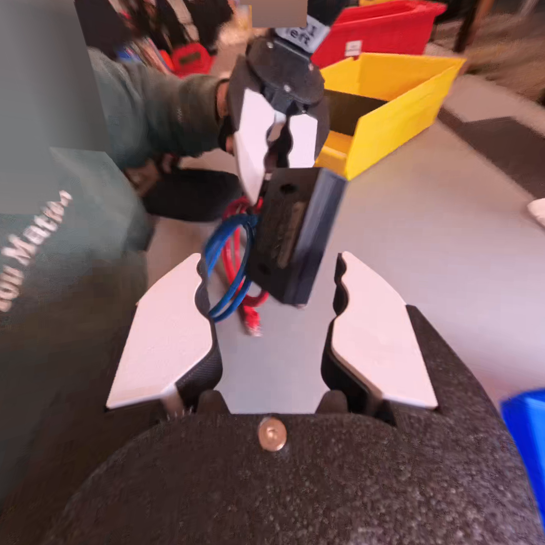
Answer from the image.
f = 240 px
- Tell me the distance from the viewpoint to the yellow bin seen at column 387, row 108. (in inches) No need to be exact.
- 13 in
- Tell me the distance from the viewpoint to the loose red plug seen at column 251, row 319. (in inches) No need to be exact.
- 10 in
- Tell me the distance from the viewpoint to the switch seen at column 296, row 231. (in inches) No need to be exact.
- 6 in
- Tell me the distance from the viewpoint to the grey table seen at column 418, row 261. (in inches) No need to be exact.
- 11 in
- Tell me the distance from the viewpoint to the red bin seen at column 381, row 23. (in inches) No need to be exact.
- 24 in
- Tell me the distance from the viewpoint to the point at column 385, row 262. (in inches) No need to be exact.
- 12 in
